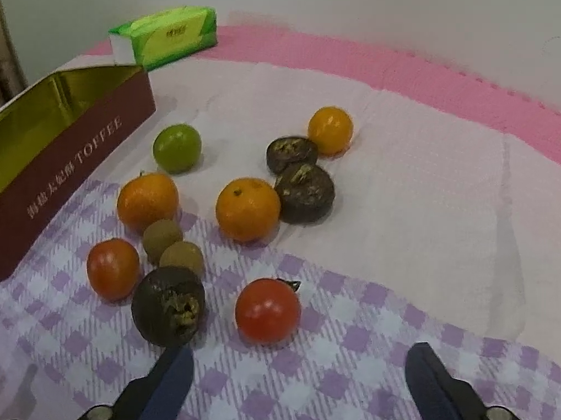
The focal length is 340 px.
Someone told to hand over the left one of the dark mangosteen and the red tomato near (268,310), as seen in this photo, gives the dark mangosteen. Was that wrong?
No

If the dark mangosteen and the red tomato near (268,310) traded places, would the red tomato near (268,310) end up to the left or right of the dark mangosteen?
Left

